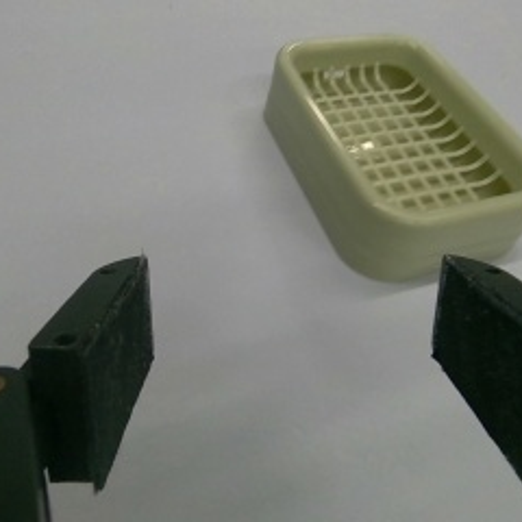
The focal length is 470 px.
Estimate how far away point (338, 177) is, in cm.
18.4
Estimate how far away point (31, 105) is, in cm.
23.4
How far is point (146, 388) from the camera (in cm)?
15.4
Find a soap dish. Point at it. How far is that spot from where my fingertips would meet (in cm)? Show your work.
Where the fingertips would meet: pixel (286, 292), depth: about 11.4 cm
Soap dish: pixel (427, 183), depth: about 20.0 cm
Forward = object depth - fingertip depth = 20.0 - 11.4 = 8.6 cm
Right of the fingertips: about 6.7 cm
Down from the fingertips: about -4.0 cm
Distance = sqrt(forward^2 + right^2 + down^2) = sqrt(8.6^2 + 6.7^2 + (-4.0)^2) = 11.6 cm
